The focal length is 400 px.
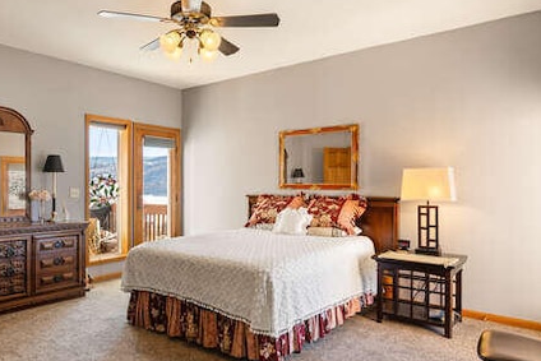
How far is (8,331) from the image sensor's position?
3.31 metres

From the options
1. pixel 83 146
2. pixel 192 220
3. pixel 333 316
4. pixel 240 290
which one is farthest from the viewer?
pixel 192 220

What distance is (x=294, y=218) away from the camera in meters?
4.49

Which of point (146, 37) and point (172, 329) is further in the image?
point (146, 37)

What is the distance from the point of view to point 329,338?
3.44 m

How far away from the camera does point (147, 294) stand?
11.4 ft

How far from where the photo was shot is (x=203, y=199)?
6.20 metres

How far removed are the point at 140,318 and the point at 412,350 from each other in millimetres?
2296

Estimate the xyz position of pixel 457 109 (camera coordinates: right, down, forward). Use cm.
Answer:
(183, -70, 422)

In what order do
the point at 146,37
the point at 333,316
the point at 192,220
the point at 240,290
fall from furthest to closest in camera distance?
the point at 192,220 > the point at 146,37 > the point at 333,316 > the point at 240,290

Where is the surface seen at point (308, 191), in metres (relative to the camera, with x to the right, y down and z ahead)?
(0.46, 0.15, 5.20)

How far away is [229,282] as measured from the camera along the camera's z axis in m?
2.93

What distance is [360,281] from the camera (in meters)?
3.93

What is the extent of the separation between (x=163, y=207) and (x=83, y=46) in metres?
2.71

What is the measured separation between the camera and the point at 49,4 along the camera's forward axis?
3.31m

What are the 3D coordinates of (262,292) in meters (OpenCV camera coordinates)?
(-0.06, 0.77, 2.74)

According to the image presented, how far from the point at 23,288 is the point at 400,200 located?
4089 millimetres

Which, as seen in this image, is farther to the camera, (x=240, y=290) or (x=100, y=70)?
(x=100, y=70)

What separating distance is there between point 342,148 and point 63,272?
352cm

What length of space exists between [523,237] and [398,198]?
114 cm

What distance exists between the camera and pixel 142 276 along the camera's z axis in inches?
136

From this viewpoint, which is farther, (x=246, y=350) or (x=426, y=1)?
(x=426, y=1)

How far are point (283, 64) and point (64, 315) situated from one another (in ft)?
12.8
